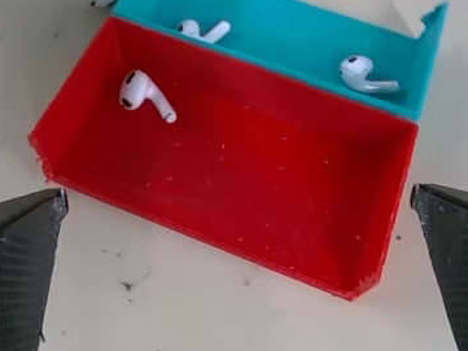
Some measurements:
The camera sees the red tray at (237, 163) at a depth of 0.26m.
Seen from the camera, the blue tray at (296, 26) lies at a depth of 0.30m.
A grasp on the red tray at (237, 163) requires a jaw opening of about 0.09m.
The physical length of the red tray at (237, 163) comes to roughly 0.16m.
